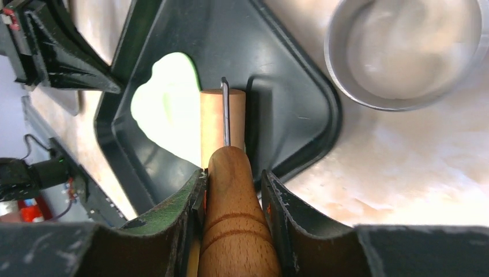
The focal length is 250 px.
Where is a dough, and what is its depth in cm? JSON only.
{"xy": [165, 104], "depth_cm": 29.8}
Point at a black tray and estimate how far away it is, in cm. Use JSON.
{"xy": [233, 37], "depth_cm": 22.2}
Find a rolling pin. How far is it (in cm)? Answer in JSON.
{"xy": [238, 253], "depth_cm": 8.8}
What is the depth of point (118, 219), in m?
0.491
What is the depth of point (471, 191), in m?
0.144
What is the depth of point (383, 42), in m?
0.153
